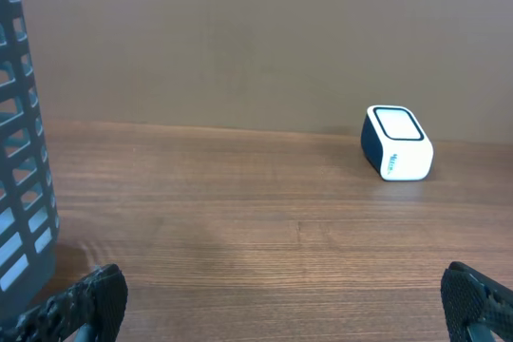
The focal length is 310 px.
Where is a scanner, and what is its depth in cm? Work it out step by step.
Position in the image: (397, 142)
Endpoints: (361, 143), (431, 143)
Size in pixels = 431 − 361 = 70 px
Physical size ≈ 11.6 cm
Depth = focal length × physical size ÷ size in pixels = 310 × 11.6 ÷ 70 = 51.4 cm
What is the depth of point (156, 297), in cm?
27.8
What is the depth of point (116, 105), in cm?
57.8
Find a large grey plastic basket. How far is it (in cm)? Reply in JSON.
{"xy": [4, 162], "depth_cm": 19.9}
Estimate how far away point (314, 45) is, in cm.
55.0
